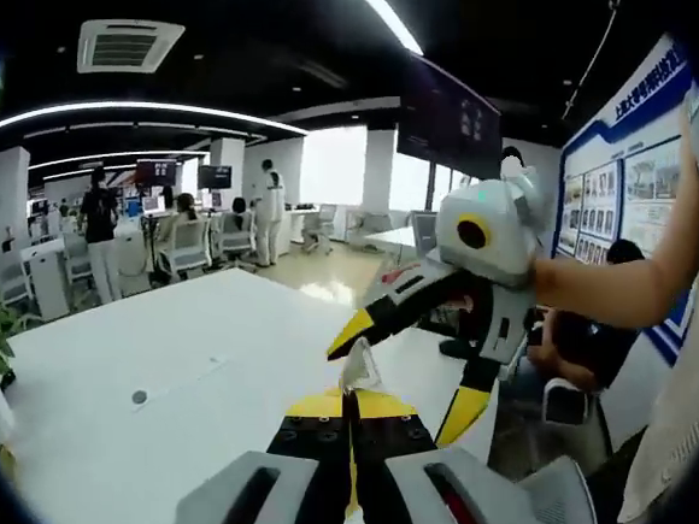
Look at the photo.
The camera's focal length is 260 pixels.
Q: camera to point (x=499, y=142) distance pls
(A) 0.43 meters (B) 1.95 meters (C) 4.15 meters (D) 0.92 meters
A: (D) 0.92 meters
Q: What's the spatial distance between point (x=319, y=262) and point (x=387, y=155)?
(A) 4.41 meters (B) 0.83 meters (C) 1.45 meters (D) 2.53 meters
A: (D) 2.53 meters
Q: Point (x=198, y=346) and point (x=387, y=155): which of them is farther from the lens?
(A) point (x=387, y=155) (B) point (x=198, y=346)
A: (A) point (x=387, y=155)
Q: Range to point (x=303, y=248)?
(A) 6.65 meters (B) 4.65 meters (C) 9.50 meters
A: (B) 4.65 meters
Q: From the camera's point of view, is point (x=197, y=152) or point (x=269, y=293) farther away?
(A) point (x=269, y=293) (B) point (x=197, y=152)
A: (B) point (x=197, y=152)
Q: please estimate depth for point (x=319, y=262)
(A) 4.16 meters (B) 6.21 meters (C) 2.79 meters
A: (A) 4.16 meters
Q: Any idea how far point (x=303, y=248) is from point (x=198, y=346)?
(A) 8.56 meters (B) 0.98 meters (C) 4.16 meters (D) 2.02 meters
A: (C) 4.16 meters
